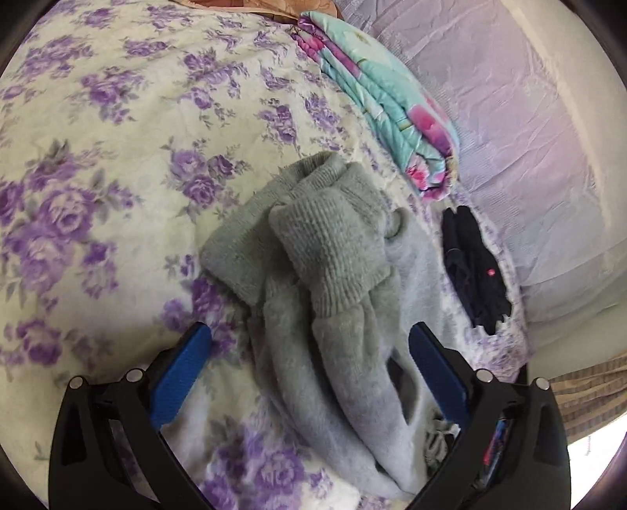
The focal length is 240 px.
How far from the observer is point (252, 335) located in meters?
0.110

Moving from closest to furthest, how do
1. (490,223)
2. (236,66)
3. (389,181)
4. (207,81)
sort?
(207,81)
(236,66)
(389,181)
(490,223)

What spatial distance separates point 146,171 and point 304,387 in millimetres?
125

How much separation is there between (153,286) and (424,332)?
11.8 cm

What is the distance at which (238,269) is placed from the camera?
10.7 cm

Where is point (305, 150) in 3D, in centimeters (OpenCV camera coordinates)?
(-0.4, -9.6, 20.0)

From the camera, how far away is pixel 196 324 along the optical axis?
3.58 inches

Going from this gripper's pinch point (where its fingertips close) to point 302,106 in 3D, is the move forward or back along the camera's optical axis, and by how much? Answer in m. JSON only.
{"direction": "forward", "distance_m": 0.094}

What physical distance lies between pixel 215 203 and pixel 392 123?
35.7 centimetres

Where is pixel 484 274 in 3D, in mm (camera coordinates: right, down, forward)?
(359, 32, 402)

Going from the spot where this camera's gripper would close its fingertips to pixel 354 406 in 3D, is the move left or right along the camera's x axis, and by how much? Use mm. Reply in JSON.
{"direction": "right", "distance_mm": 19}

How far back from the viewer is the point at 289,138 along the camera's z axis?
189 millimetres

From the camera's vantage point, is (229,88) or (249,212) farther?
(229,88)

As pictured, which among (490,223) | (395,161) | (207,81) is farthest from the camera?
(490,223)

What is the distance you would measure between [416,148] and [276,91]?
264 millimetres

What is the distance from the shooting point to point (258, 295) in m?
0.108

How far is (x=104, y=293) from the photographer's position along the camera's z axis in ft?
0.225

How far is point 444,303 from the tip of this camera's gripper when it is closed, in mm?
335

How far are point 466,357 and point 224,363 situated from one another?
49.5 centimetres

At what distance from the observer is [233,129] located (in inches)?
5.79

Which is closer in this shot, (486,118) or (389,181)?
(389,181)

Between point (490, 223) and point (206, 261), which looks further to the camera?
point (490, 223)

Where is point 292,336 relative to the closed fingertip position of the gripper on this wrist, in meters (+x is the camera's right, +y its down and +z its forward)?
(-0.007, -0.003, -0.036)

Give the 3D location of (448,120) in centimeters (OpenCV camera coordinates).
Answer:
(39.0, -38.8, 51.6)

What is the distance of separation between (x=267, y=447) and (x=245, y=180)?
153 mm

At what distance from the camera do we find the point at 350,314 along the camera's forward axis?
0.090 metres

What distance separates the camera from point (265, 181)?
0.510ft
